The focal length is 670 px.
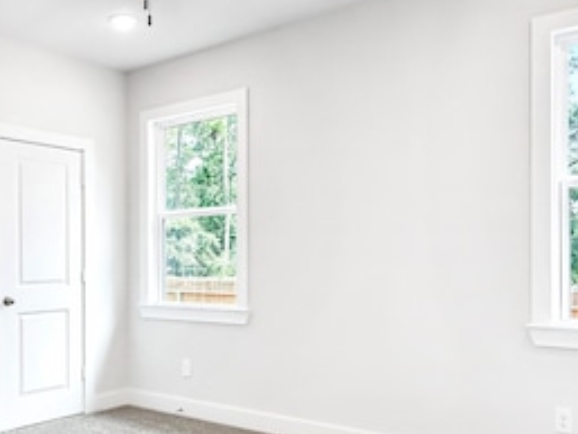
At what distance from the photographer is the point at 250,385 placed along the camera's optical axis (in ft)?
14.7

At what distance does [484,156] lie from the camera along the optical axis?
366 centimetres

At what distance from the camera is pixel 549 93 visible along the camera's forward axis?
350 cm

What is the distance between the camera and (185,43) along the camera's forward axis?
464cm

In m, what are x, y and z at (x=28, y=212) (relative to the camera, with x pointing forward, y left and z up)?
(4.38, 1.81, 0.03)

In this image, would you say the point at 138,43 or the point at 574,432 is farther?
the point at 138,43

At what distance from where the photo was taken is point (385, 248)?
3.96 m

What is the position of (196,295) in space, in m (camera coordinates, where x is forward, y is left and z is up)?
(4.87, 0.70, -0.59)

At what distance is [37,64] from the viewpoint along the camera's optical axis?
14.8ft

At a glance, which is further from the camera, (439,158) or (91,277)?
(91,277)

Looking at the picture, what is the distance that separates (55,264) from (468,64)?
2.97m

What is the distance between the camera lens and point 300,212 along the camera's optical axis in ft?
14.1

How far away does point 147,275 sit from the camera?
199 inches

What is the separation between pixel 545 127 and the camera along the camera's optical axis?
11.5 feet

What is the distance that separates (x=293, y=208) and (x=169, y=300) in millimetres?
1364

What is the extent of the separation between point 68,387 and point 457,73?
10.8 feet

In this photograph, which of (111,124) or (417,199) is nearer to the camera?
(417,199)

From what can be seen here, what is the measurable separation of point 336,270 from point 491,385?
42.1 inches

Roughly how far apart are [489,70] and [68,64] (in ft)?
9.43

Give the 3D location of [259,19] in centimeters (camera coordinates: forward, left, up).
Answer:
(426, 21, 125)

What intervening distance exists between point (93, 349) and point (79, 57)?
2185 mm
